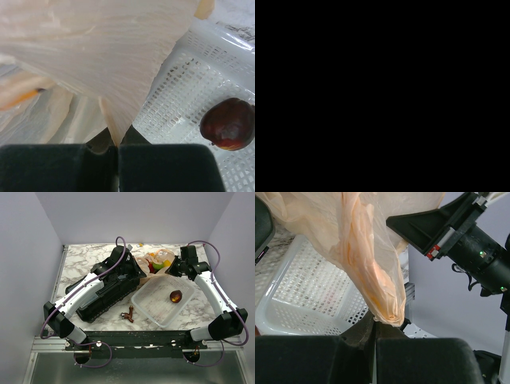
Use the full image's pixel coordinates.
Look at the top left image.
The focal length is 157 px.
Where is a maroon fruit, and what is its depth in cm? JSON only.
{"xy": [227, 124], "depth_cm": 23.4}
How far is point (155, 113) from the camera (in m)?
0.354
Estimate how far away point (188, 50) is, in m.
0.290
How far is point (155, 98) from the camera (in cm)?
34.5
